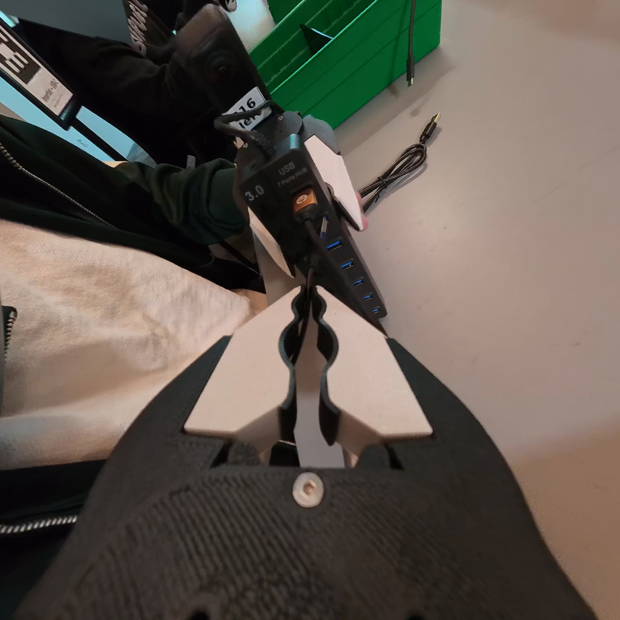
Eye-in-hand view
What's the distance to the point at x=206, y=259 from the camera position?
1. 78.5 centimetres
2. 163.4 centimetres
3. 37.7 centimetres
3.
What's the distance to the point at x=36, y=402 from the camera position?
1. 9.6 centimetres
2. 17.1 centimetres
2.
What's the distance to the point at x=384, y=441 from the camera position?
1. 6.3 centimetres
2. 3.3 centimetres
1.
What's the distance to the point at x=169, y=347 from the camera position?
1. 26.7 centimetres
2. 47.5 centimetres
1.
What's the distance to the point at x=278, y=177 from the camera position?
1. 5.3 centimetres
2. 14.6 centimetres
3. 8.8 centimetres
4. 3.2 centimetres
2.
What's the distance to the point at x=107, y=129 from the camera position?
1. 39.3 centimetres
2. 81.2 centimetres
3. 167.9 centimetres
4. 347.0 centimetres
4.
